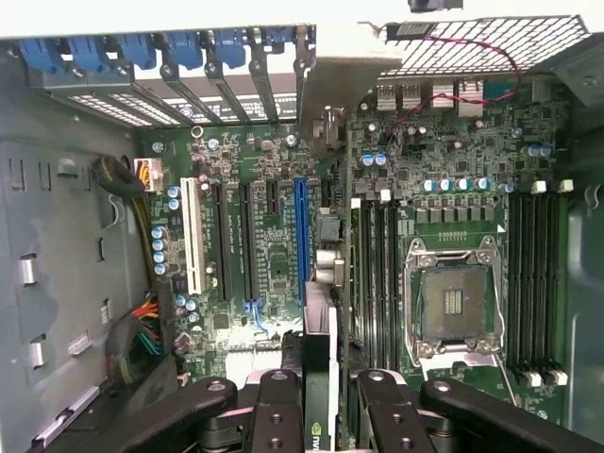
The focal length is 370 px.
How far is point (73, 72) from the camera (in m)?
0.165
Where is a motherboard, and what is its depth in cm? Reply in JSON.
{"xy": [453, 218], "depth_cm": 27.7}
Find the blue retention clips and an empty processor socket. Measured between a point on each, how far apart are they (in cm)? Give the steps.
Blue retention clips: pixel (142, 52), depth: about 15.6 cm
Empty processor socket: pixel (451, 302), depth: about 28.8 cm
Gap across the image: about 22.7 cm
Depth gap = 28.8 - 15.6 = 13.2 cm
Straight-line distance = sqrt(gap across the image^2 + depth gap^2) = sqrt(22.7^2 + 13.2^2) = 26.3 cm
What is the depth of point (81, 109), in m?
0.205
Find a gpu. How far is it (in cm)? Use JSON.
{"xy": [322, 369], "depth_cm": 12.2}
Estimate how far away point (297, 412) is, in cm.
8.6
